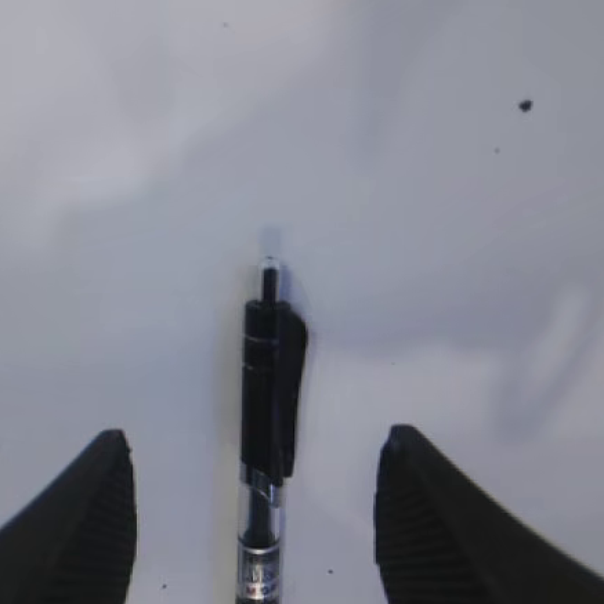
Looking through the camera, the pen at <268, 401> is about 169 millimeters away.
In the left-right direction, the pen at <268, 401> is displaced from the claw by 5 millimeters right.
